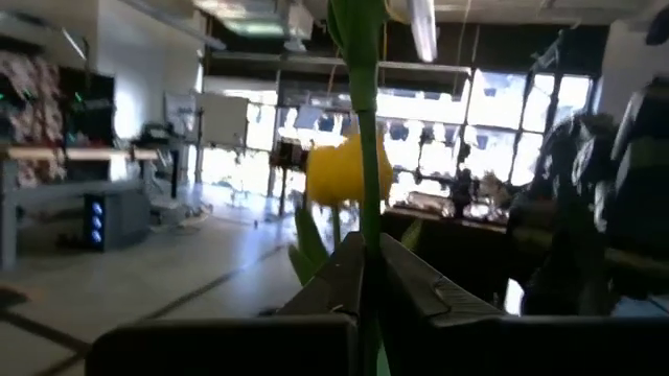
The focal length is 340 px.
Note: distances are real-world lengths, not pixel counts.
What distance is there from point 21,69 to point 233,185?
2.440 m

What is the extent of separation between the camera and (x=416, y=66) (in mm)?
4319

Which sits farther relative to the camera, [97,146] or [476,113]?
[476,113]

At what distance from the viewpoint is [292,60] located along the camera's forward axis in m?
4.651

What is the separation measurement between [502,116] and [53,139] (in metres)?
4.659

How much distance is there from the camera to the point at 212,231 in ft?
12.366

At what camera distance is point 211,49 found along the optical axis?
190.00 inches

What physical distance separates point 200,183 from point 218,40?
2041 millimetres

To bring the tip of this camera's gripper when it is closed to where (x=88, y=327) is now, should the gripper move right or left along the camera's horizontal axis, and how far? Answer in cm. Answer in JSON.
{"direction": "left", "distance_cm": 138.1}

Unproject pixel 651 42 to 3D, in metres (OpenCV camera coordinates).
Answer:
(3.640, -1.730, 3.897)

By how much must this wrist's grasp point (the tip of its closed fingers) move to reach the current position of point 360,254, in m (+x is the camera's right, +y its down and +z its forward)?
(-0.004, -0.003, -0.022)

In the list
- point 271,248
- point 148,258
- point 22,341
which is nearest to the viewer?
point 22,341

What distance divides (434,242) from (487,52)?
3.646 m

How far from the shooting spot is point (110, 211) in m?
2.861

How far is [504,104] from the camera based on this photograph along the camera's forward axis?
424.6 cm

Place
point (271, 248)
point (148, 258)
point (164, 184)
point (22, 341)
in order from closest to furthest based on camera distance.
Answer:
point (22, 341) → point (148, 258) → point (271, 248) → point (164, 184)

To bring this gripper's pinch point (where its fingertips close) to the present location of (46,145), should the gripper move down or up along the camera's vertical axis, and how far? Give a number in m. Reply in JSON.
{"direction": "up", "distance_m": 0.368}

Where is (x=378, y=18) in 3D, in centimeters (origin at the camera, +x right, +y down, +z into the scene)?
(1.1, -4.8, 9.3)

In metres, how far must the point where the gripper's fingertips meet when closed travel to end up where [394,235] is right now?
1.686

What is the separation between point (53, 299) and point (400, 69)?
4.147m

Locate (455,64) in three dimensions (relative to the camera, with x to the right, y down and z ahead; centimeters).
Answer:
(152.9, -165.8, 439.6)

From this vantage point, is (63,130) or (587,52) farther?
(587,52)

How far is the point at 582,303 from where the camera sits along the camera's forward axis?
49.0 centimetres

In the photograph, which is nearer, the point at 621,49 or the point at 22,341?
the point at 22,341

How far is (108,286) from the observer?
7.544 feet

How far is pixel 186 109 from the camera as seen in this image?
3645 millimetres

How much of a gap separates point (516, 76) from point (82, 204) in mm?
4967
